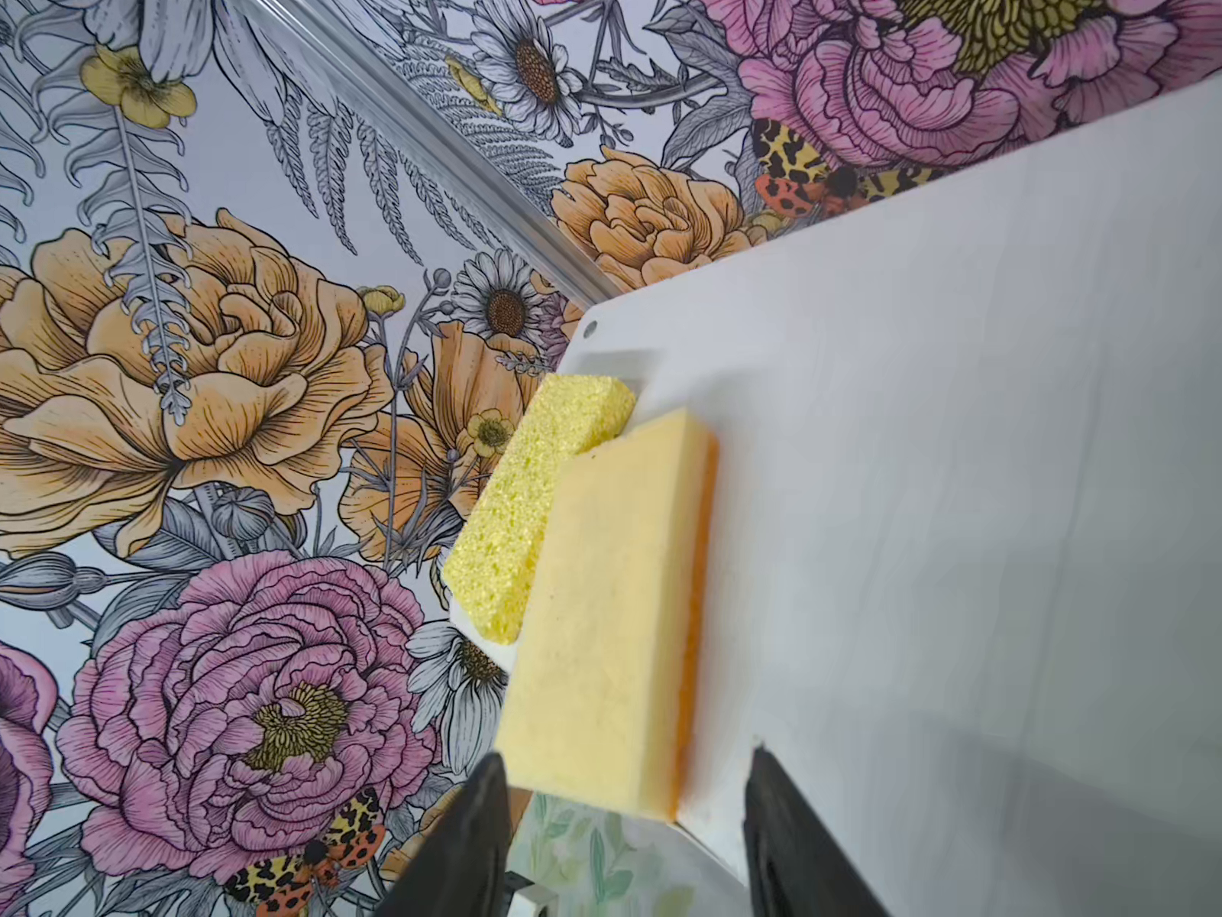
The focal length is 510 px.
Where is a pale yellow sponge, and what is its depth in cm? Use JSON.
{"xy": [580, 409], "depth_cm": 24.3}
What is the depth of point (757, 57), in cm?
35.4
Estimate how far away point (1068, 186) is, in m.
0.13
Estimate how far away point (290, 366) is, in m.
0.53
